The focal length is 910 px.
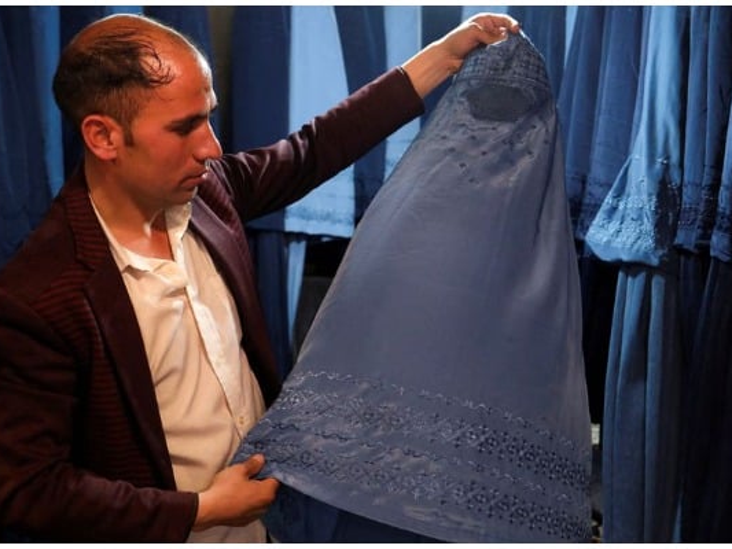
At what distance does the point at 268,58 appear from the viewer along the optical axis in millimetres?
1410

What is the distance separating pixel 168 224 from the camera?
3.28ft

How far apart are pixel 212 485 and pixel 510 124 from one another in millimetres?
504

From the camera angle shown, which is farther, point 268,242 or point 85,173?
point 268,242

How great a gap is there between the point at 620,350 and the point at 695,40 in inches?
17.5

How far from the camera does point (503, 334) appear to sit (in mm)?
913

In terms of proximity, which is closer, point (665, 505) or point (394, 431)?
point (394, 431)

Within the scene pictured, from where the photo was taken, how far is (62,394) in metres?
0.89

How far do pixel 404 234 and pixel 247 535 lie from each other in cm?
41

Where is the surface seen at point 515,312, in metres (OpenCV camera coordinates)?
(0.15, 0.04, 0.92)

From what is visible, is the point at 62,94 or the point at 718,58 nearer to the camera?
the point at 62,94

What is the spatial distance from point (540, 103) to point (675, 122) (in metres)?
0.26

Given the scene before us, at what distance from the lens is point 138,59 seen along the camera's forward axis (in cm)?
86

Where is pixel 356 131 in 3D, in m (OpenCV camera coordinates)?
(-0.01, -0.18, 1.16)

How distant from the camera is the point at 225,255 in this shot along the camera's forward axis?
1030mm

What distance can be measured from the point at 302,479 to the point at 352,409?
0.08 meters

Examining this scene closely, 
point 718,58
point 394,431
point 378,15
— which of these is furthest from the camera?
point 378,15

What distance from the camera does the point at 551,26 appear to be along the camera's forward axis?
4.49 feet

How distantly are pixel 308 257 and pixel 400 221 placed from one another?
658 mm

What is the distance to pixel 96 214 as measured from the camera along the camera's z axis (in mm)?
928

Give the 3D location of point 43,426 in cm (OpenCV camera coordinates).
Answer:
(-31, 15, 87)

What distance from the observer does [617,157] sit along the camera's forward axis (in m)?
1.29

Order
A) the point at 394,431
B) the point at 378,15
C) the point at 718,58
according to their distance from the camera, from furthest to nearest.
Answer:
the point at 378,15 > the point at 718,58 > the point at 394,431
